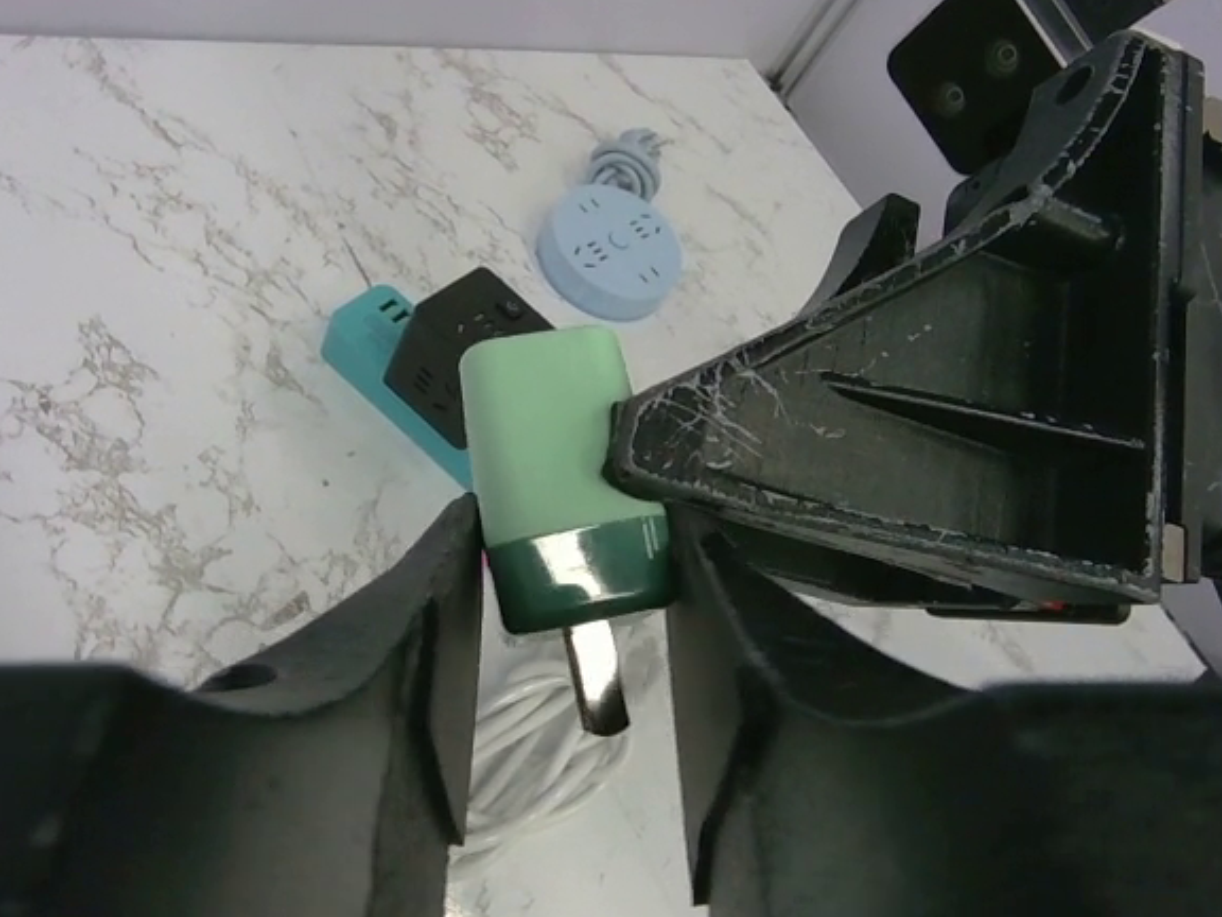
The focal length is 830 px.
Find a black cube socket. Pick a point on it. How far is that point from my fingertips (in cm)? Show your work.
Where the fingertips would meet: at (578, 521), depth ≈ 14.9 cm
Black cube socket: at (478, 308), depth ≈ 42.0 cm
Ahead = object depth - fingertip depth = 42.0 - 14.9 = 27.1 cm
Right of the fingertips ≈ -5.3 cm
Down from the fingertips ≈ -7.3 cm
Total distance = √(ahead² + right² + down²) = √(27.1² + (-5.3)² + (-7.3)²) = 28.6 cm
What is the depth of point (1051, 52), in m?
0.191
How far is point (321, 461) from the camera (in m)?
0.440
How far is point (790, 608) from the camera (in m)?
0.095
